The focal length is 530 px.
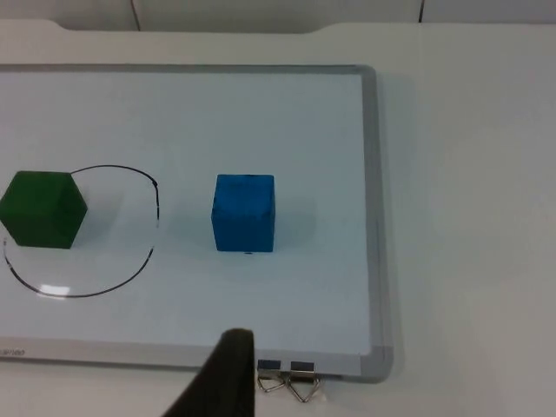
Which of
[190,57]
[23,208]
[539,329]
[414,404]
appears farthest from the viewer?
[190,57]

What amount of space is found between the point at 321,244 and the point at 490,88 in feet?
0.973

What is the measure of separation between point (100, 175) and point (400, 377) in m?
0.350

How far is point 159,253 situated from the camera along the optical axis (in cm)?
47.5

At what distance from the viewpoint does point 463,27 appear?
2.252ft

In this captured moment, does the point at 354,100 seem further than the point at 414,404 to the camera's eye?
Yes

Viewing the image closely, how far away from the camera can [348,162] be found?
1.754 feet

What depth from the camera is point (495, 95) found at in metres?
0.596

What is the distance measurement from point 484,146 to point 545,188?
7.4 cm

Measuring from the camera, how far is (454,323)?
16.52 inches

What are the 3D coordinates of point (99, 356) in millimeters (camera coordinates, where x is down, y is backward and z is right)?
(104, -416, -138)

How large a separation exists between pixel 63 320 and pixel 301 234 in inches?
8.41

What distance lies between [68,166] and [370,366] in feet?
1.205

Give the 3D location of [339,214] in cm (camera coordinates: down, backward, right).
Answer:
(-0.9, -49.2, 5.8)

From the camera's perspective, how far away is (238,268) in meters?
0.459

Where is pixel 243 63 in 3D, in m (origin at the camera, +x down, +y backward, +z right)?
(-0.200, -0.665, -0.042)

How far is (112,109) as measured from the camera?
61.0cm

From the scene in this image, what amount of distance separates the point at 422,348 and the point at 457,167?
0.205m

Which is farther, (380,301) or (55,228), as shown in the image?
(55,228)

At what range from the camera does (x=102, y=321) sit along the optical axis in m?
0.435

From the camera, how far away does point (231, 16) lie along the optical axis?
74.3cm

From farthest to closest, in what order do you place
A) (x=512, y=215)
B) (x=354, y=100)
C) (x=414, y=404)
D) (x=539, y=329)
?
(x=354, y=100)
(x=512, y=215)
(x=539, y=329)
(x=414, y=404)

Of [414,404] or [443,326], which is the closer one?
[414,404]
